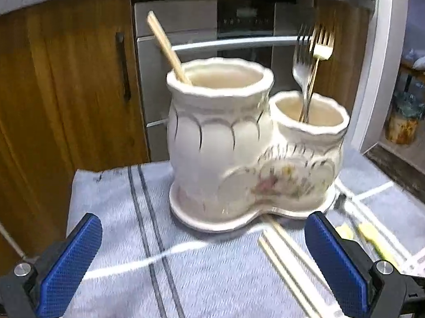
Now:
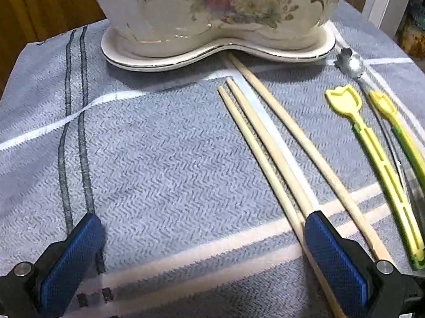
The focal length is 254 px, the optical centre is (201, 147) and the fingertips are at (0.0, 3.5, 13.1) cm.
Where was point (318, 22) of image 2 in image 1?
[325, 190]
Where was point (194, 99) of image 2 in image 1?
[243, 248]
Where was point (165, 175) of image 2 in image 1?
[233, 301]
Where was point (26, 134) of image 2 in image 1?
[113, 268]
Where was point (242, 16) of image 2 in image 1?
[278, 193]
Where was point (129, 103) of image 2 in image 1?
[198, 251]
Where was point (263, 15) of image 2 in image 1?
[292, 192]
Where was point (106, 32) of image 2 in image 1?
[171, 189]
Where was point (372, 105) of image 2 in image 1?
[360, 234]
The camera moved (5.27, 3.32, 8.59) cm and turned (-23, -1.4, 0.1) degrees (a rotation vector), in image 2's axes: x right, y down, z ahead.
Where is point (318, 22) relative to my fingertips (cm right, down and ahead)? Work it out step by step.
Same point in image 1: (325, 190)
Lens distortion: too large to triangulate
Depth ≈ 13.9 cm
Right of the camera ≈ 7.7 cm
Down from the camera ≈ -8.2 cm
From the fingertips = (right, down, depth) - fingertips = (7.7, -8.2, 13.9) - (0.0, 3.5, 13.1) = (7.7, -11.7, 0.8) cm
Between the fingers? no
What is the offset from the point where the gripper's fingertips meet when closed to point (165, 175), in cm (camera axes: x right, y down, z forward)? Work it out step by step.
Same point in image 1: (233, 301)
Lens distortion: too large to triangulate
Depth ≈ 13.8 cm
Right of the camera = (x - centre x) * depth / focal length = (165 - 201) * 13.8 / 254 = -2.0 cm
Down from the camera = (y - centre y) * depth / focal length = (175 - 147) * 13.8 / 254 = 1.5 cm
From the fingertips = (right, down, depth) - fingertips = (-2.0, 1.5, 13.8) - (0.0, 3.5, 13.1) = (-2.0, -2.0, 0.7) cm
Between the fingers? maybe
